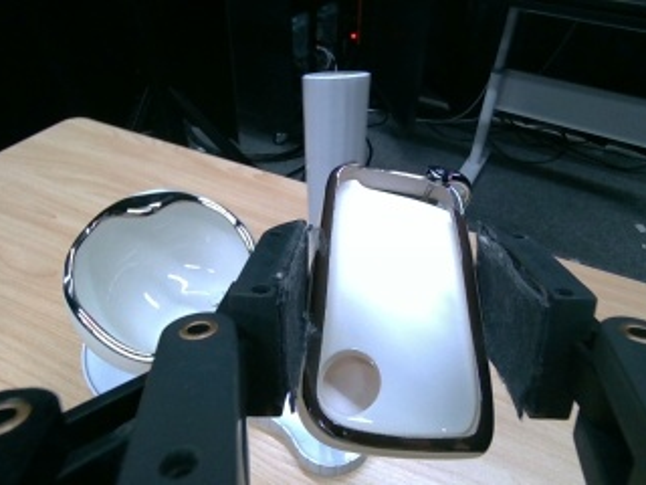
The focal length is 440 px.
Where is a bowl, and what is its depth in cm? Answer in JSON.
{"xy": [160, 253], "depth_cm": 34.8}
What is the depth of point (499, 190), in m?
1.60
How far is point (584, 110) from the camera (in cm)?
141.2
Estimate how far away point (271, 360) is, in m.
0.07
